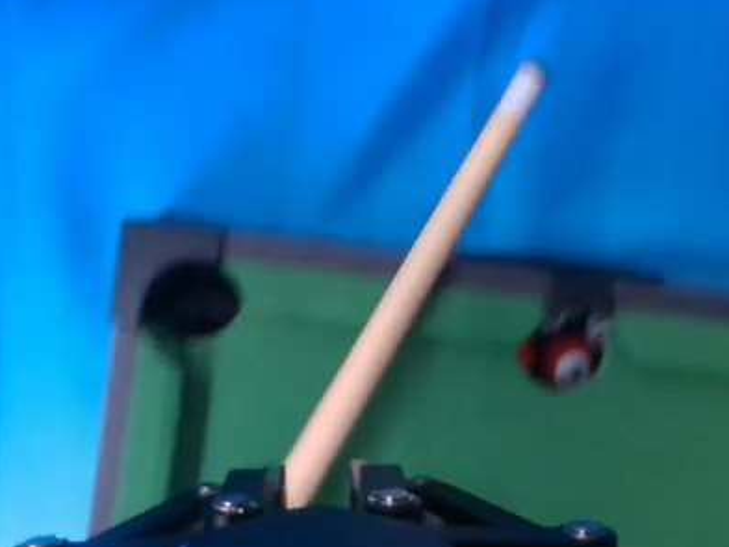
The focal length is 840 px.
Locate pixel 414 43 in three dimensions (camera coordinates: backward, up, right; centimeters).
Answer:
(-37.6, 10.4, 2.3)

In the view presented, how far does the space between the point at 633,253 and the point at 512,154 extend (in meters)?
0.071

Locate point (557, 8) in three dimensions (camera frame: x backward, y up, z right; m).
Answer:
(-0.376, 0.119, 0.086)

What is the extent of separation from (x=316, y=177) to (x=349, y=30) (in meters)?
0.067

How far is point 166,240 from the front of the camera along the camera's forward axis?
31.1 cm

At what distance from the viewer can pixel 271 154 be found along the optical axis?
1.244 ft

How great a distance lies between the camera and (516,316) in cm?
32.0

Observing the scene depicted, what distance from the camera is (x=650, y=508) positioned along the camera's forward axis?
0.347 meters

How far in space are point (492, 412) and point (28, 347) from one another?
0.213 m

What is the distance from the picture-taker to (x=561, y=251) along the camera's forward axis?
0.388m

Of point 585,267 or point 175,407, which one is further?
point 585,267

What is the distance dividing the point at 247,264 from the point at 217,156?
0.276 feet

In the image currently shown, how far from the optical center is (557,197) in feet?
1.266

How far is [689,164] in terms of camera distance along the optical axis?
38.6cm

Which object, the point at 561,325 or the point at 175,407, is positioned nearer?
the point at 175,407

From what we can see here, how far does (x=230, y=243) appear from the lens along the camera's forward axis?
0.314 m

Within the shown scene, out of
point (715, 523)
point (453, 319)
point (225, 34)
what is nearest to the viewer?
point (453, 319)

